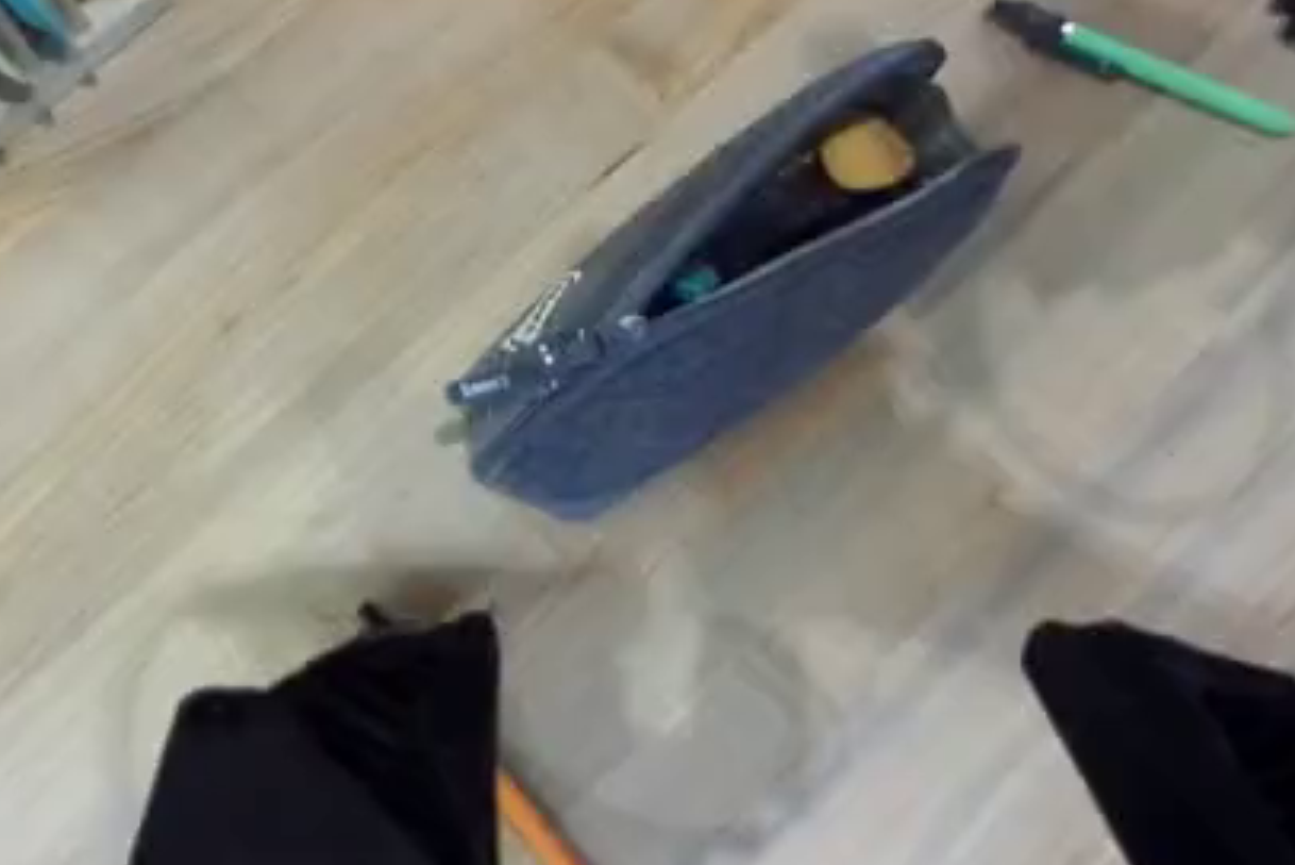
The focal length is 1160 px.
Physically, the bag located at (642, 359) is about 242mm in length.
